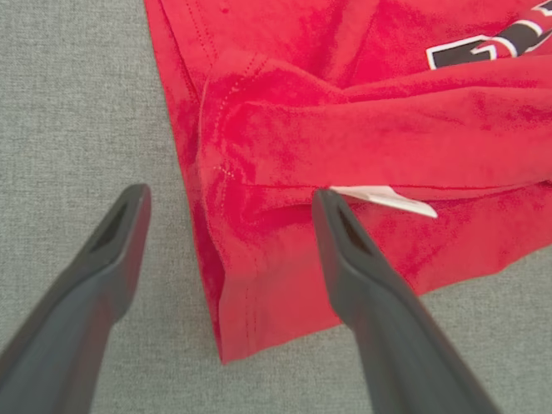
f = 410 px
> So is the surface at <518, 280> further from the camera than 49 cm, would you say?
no
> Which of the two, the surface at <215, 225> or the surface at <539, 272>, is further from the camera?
The surface at <539, 272> is further.
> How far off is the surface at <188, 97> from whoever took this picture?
That's 19.2 cm.
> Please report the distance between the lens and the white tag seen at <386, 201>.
About 16.8 cm from the camera.
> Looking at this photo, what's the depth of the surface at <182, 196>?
19.2 cm or so.
